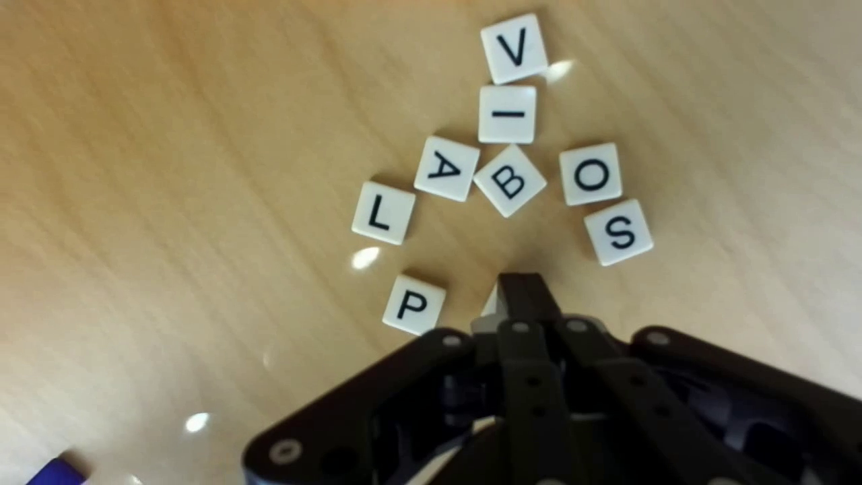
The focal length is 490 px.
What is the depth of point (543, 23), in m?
0.17
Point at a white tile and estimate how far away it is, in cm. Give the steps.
Pixel: (510, 180)
Opposite edges: (488, 198), (531, 163)
Span in the image = sqrt((531 - 488)**2 + (198 - 163)**2) = 55 px
Real span ~ 1.9 cm
Depth = focal length * real span / span in the image = 490 * 1.9 / 55 = 16.9 cm
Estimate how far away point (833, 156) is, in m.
0.17
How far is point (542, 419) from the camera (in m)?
0.09
